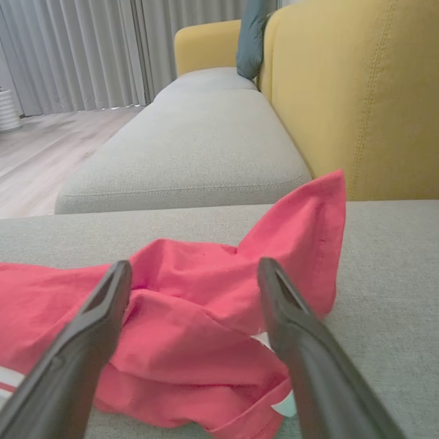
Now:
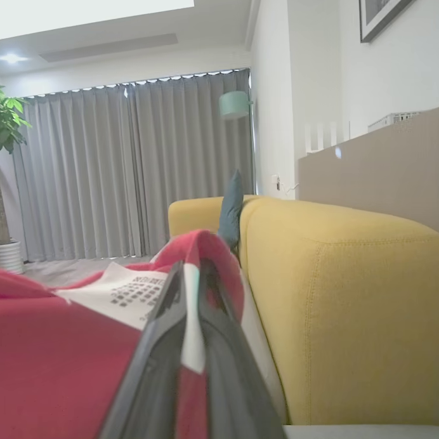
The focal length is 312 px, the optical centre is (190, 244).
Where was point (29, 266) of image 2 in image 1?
[26, 121]
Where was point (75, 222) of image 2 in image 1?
[68, 65]
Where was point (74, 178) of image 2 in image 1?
[58, 5]
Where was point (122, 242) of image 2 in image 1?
[123, 87]
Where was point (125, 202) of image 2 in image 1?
[123, 35]
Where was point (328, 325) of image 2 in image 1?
[399, 79]
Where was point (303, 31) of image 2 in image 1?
out of view
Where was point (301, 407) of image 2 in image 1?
hidden
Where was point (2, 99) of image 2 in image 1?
out of view
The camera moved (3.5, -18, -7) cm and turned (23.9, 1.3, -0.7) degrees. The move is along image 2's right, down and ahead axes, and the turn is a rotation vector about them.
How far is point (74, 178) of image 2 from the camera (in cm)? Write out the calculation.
In image 1: (58, 5)
Lens distortion: too large to triangulate
Depth ≈ 397.2 cm
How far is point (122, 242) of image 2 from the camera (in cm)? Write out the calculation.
In image 1: (123, 87)
Lens distortion: small
Without the rotation = (123, 87) rotated by (-23.9, -1.3, 0.7) degrees = (124, 228)
Shift in y = 228 - 242 = -14 px
Pixels from centre = 228 - 244 = -16 px
Depth = (focal length × move down - pixels from centre × move ahead) / shift = (312 × (-18) - (-16) × (-7)) / (-14) = (-5616 - 112) / (-14) = -5728 / (-14) = 409.1 cm
